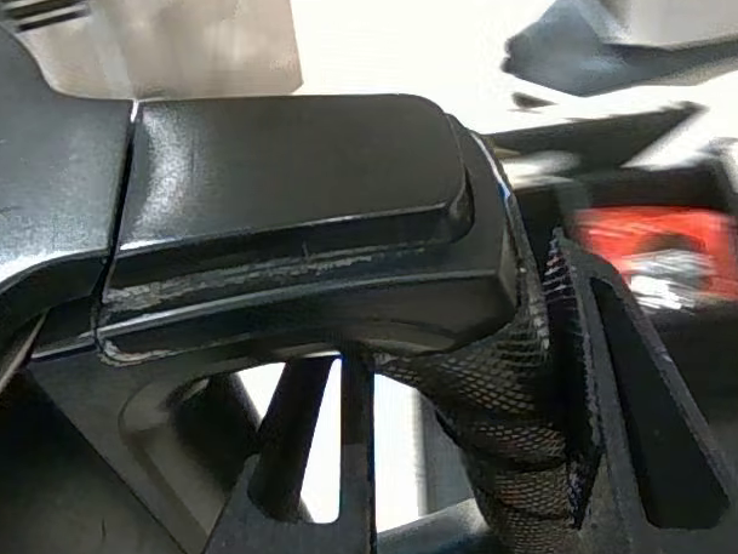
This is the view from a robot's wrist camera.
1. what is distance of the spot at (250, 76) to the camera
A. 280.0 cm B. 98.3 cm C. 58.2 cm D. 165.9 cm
D. 165.9 cm
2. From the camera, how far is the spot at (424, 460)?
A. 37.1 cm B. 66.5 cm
A. 37.1 cm
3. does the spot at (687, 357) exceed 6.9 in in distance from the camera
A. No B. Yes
B. Yes
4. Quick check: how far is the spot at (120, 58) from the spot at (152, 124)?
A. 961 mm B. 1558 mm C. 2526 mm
B. 1558 mm
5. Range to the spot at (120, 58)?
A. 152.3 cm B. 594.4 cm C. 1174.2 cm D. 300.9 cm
A. 152.3 cm
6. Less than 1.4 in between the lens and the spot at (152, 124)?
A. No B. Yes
A. No
